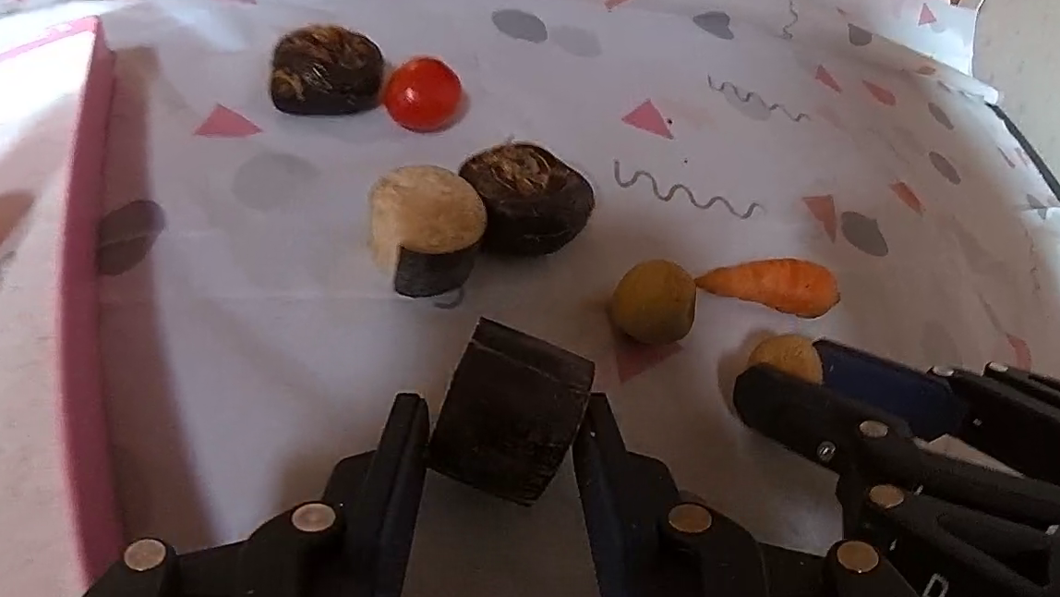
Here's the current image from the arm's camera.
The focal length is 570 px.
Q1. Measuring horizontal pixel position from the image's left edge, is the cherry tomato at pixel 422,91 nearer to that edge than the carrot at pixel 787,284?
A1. Yes

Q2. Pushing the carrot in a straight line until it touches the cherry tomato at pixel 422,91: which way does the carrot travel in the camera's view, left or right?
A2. Left

